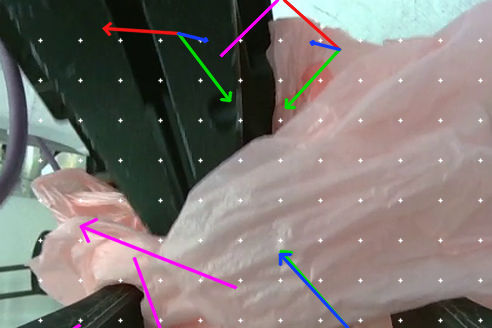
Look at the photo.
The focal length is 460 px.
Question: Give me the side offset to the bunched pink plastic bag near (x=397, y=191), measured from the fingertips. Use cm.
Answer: Best guess: 3.0 cm to the right.

